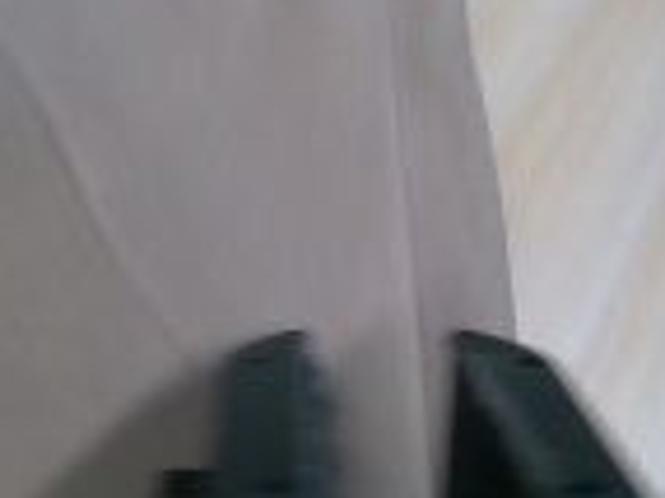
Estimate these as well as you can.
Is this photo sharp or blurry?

The photo is blurry, with soft edges and little fine detail.

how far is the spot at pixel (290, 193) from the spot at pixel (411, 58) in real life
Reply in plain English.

They're about 39 mm apart.

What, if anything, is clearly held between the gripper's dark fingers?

Nothing is clearly held

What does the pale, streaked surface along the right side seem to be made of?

It seems to be wood or a wood-look material, with a light grain.

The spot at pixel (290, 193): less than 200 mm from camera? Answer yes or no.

yes

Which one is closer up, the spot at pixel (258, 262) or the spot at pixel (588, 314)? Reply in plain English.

The spot at pixel (258, 262) is the nearer one.

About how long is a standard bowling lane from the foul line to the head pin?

It is about 18.3 metres, or 60 feet, long.

